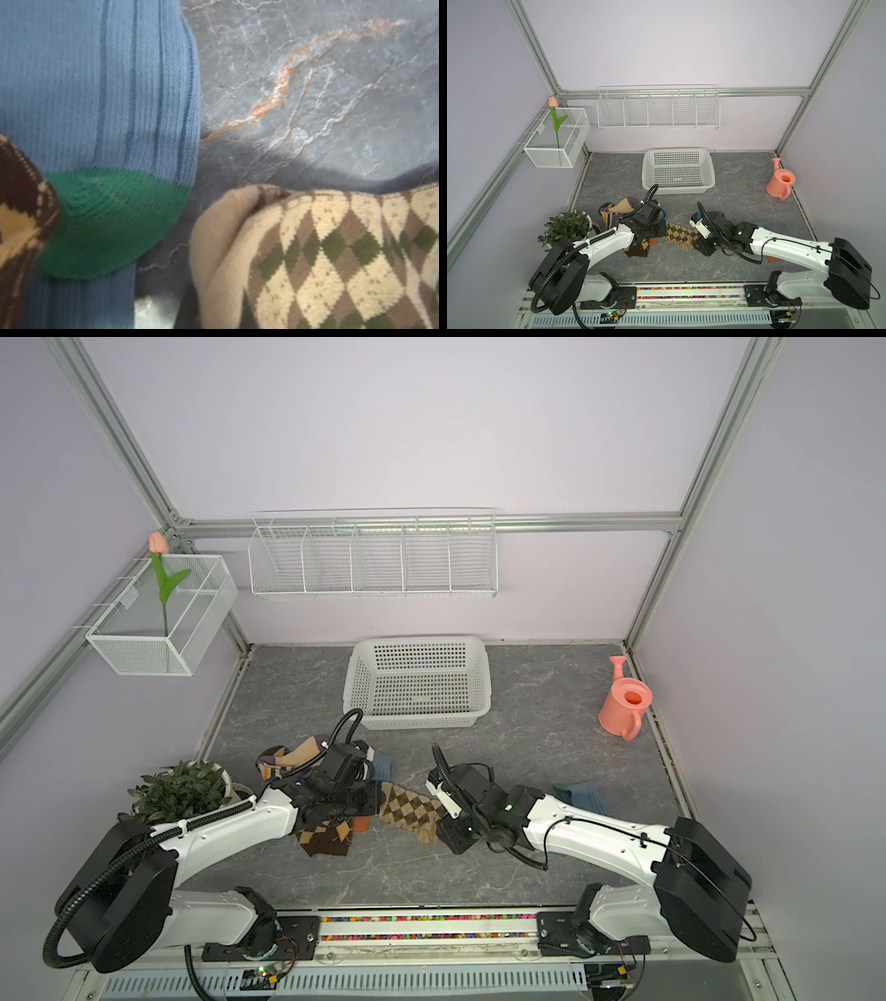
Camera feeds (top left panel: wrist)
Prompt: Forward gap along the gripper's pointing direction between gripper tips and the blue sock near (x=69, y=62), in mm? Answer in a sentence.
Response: To be level with the blue sock near (x=69, y=62), the gripper must still advance 31 millimeters.

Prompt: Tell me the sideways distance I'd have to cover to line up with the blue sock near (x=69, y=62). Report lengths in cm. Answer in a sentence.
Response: Measured sideways from the fingers, the position of the blue sock near (x=69, y=62) is 4.5 centimeters to the left.

